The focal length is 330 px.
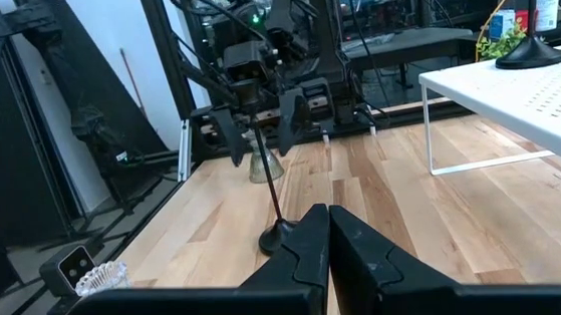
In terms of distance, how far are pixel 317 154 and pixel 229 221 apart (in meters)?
0.257

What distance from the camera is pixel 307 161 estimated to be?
0.663 meters

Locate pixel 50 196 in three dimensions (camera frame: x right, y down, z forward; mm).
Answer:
(-1409, 238, 2074)

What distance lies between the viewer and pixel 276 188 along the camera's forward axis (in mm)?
580

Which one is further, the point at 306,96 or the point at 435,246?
the point at 306,96

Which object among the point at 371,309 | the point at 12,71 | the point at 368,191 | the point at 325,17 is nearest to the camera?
the point at 371,309

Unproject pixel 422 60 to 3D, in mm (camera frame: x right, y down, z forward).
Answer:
(474, -324, 1062)

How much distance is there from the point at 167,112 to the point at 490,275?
8.860 feet

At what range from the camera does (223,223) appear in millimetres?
510

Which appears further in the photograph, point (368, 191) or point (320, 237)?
point (368, 191)

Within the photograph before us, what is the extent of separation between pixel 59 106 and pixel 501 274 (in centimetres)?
259.8

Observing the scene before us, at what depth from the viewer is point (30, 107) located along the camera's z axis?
204.8 centimetres

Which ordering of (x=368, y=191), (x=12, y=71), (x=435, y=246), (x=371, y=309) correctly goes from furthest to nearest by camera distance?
(x=12, y=71), (x=368, y=191), (x=435, y=246), (x=371, y=309)

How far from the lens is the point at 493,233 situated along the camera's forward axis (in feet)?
1.132

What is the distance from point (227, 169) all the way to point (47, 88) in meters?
2.052

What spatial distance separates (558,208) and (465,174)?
13.1 centimetres

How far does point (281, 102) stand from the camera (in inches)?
15.23

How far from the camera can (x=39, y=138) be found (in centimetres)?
205.9

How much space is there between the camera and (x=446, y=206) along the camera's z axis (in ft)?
1.346

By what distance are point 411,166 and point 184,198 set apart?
0.425 metres

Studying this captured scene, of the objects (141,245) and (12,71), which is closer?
(141,245)

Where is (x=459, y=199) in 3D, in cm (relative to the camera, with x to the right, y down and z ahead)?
(23.8, 5.6, 41.8)

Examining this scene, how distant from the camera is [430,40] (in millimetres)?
1044
